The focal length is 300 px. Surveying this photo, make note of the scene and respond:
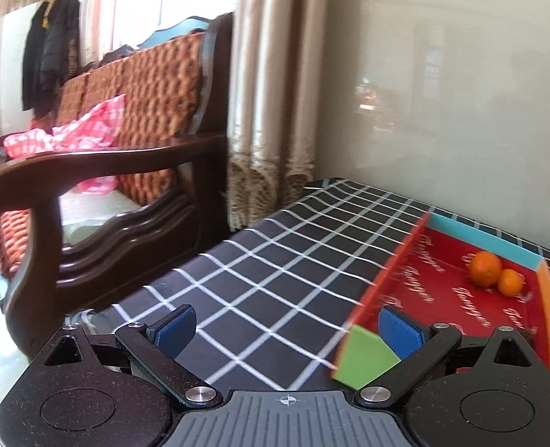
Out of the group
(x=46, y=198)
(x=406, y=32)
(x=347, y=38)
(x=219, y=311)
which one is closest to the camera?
(x=219, y=311)

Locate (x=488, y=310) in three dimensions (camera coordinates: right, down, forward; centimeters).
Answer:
(22.3, 8.9, 24.3)

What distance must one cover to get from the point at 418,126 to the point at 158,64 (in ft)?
2.289

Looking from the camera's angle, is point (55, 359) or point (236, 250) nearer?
point (55, 359)

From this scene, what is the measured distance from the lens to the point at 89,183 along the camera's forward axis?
0.757 meters

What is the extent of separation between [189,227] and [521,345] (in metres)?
0.678

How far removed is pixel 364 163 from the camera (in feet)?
1.974

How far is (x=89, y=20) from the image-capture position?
1.157 metres

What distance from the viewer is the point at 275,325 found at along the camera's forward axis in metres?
0.234

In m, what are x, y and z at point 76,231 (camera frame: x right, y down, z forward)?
(-0.405, 0.011, 0.509)

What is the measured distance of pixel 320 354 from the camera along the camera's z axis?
0.206 m

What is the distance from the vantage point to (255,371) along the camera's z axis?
190mm

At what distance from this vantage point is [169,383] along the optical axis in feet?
0.204

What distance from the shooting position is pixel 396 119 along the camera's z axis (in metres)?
0.532

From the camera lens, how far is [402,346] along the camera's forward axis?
0.337ft

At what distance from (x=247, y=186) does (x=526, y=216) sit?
565 mm

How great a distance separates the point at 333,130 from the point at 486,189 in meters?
0.345

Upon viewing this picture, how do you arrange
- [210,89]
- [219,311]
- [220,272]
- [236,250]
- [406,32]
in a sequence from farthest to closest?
[210,89]
[406,32]
[236,250]
[220,272]
[219,311]

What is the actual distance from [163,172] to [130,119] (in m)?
0.285

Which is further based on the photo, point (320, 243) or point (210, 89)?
point (210, 89)

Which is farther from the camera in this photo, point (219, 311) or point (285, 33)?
point (285, 33)

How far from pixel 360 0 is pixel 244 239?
1.819 feet

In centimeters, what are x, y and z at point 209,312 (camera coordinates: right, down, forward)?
(-5.7, 7.5, 24.3)
